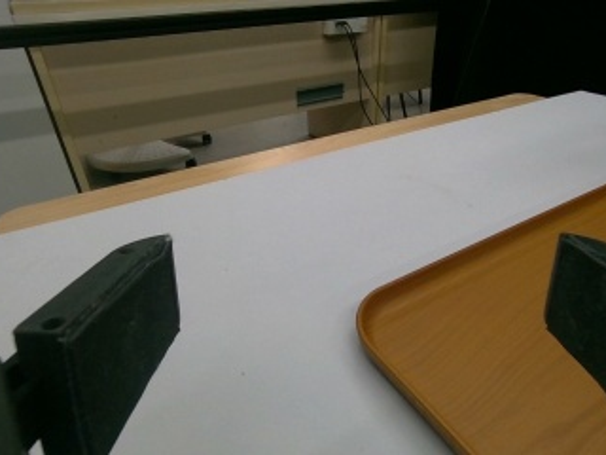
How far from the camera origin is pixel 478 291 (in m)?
0.247

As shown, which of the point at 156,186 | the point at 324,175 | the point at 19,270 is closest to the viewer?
the point at 19,270

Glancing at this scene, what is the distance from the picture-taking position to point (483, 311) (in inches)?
9.16

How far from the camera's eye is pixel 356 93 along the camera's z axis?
5.310 ft

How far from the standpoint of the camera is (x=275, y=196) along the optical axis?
1.216 ft

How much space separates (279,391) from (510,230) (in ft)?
0.642

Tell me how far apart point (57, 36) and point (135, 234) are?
75.5 centimetres

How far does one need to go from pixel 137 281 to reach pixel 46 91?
4.363 ft

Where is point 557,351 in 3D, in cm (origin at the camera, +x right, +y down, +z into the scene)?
(13.1, 6.4, 20.6)

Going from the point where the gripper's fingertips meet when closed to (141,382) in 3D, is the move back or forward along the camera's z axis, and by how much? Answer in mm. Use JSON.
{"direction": "back", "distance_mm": 33}

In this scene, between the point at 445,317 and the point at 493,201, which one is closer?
the point at 445,317

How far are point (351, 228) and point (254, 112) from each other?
4.120 feet

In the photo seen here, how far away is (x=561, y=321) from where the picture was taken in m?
0.088

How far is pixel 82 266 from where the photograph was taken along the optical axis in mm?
292

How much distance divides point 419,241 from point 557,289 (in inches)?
8.42

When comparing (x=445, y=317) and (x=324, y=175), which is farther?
(x=324, y=175)

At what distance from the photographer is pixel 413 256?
0.933 feet

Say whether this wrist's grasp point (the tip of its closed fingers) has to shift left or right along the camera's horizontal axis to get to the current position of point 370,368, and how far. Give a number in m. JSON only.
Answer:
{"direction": "right", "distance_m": 0.021}

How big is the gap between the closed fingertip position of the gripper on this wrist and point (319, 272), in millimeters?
164

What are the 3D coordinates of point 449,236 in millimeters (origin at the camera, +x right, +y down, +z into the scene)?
(111, 6, 305)

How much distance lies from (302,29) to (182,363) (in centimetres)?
139.8

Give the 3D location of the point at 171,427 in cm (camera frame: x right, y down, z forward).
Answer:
(-5.9, 9.0, 18.6)

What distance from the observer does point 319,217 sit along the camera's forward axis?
0.337m

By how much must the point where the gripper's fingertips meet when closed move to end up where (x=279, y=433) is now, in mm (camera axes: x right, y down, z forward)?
(-24, 83, 67)

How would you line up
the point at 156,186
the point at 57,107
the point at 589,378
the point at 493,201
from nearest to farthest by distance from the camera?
1. the point at 589,378
2. the point at 493,201
3. the point at 156,186
4. the point at 57,107

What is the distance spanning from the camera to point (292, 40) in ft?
4.608

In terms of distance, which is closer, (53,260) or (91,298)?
(91,298)
